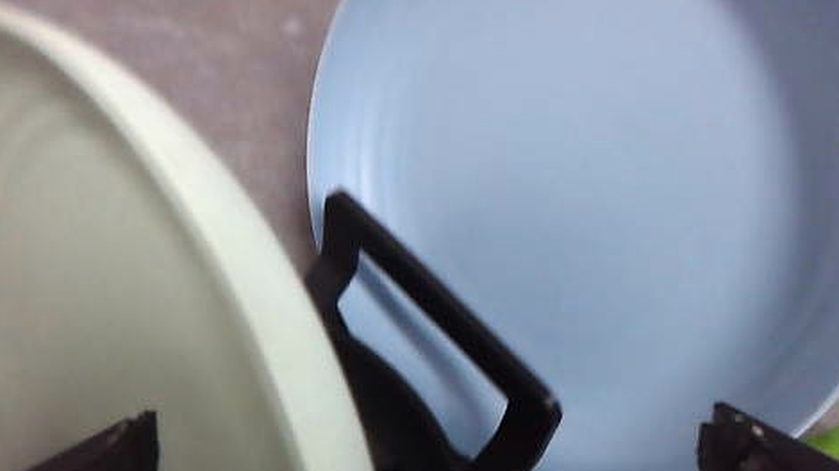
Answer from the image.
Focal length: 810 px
Q: wrist view, fingers at the plate at [613, 86], up or down?
A: Up
Q: Does the plate at [613, 86] appear on the left or right relative to the tool tip?
A: Right
Q: Depth to the plate at [613, 86], please.
A: 248mm
